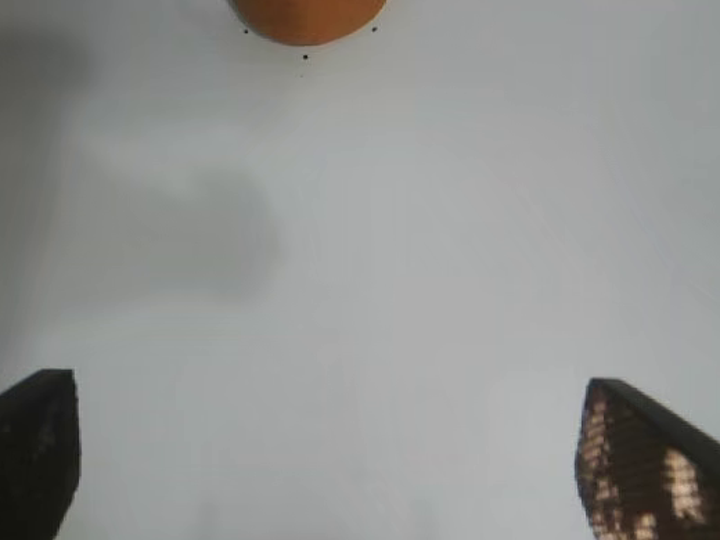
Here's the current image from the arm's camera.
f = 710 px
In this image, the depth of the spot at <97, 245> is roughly 32.6 cm.
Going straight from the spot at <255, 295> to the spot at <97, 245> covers 7.7 cm.
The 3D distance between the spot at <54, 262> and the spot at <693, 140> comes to 29.5 cm.
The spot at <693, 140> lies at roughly 32.3 cm from the camera.
